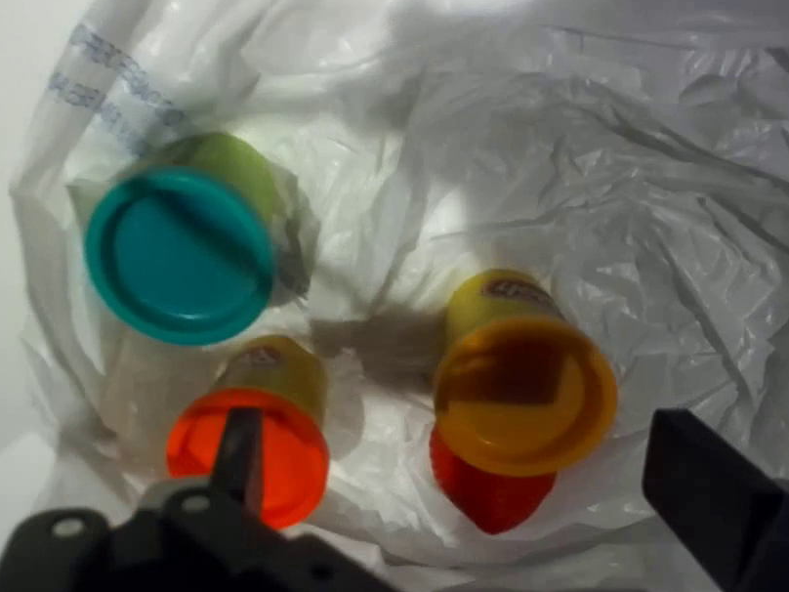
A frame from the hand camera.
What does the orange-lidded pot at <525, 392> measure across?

59 mm

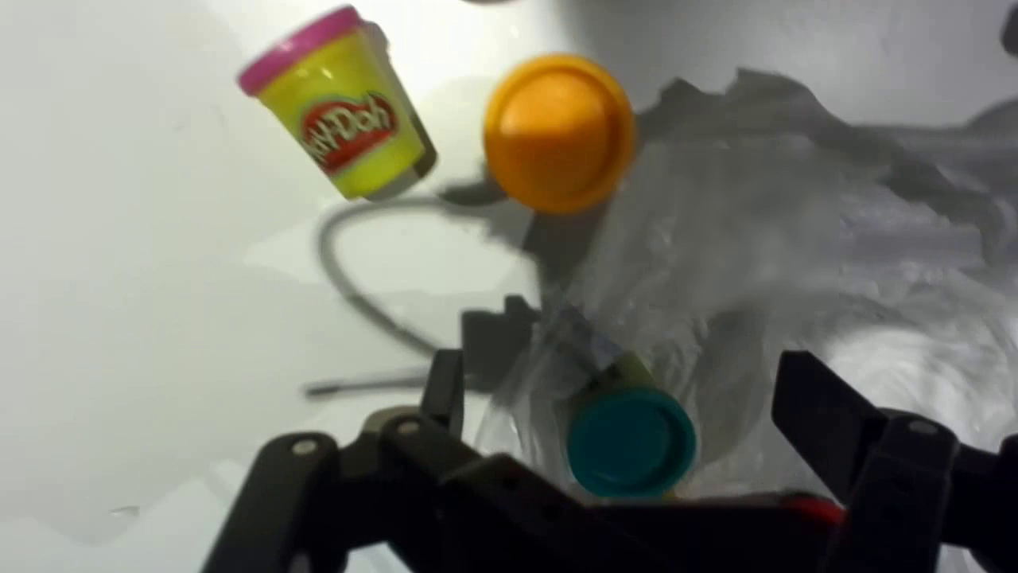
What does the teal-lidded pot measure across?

50 mm

